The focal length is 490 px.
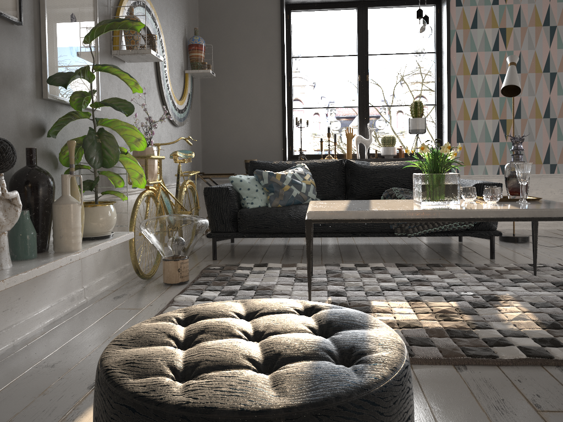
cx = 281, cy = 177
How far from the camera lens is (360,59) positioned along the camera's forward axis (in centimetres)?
555

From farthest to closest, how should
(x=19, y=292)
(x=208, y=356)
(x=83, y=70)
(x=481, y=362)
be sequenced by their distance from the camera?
(x=83, y=70), (x=19, y=292), (x=481, y=362), (x=208, y=356)

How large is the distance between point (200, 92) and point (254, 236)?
7.67 ft

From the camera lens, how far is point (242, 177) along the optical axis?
4.03 metres

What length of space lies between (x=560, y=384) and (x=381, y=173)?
2722 mm

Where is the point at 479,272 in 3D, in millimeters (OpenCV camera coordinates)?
(1303, 625, 3197)

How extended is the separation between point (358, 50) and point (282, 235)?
2.74m

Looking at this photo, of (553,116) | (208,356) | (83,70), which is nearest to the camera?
(208,356)

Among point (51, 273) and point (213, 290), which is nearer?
point (51, 273)

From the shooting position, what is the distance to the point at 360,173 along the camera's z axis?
14.0 feet

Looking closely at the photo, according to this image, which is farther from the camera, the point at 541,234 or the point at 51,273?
the point at 541,234

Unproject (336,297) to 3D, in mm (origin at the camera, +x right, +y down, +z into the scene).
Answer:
(302, 654, 2656)

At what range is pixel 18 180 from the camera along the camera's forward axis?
201 cm

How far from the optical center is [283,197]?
157 inches

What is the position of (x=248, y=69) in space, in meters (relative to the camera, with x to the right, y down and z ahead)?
(-0.37, -1.21, 5.45)

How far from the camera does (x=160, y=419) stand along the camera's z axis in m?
0.84

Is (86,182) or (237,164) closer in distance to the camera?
(86,182)

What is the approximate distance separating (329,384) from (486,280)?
2397 millimetres

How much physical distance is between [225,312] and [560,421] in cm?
101

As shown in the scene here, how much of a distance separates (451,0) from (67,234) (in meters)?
4.74

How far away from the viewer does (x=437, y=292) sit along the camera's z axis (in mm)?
2727

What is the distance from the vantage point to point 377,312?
7.76 ft

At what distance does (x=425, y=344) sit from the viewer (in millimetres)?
1948
